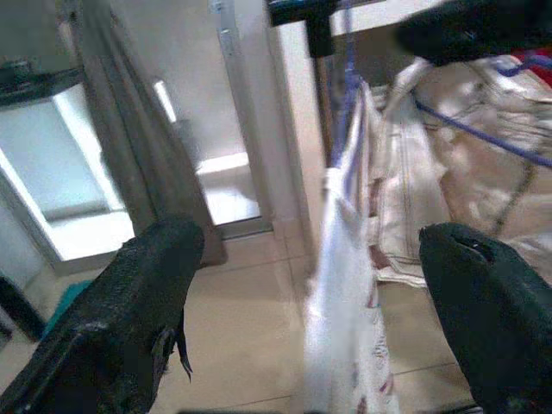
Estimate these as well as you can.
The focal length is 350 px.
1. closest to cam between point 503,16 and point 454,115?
Point 503,16.
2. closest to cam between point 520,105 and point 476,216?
Point 520,105.
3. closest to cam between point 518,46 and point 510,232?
Point 518,46.
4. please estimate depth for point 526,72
About 33.9cm.
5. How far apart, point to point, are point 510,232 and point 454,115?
About 15.2cm.
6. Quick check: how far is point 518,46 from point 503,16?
About 1.6cm.
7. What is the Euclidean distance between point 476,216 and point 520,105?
About 14.1cm.
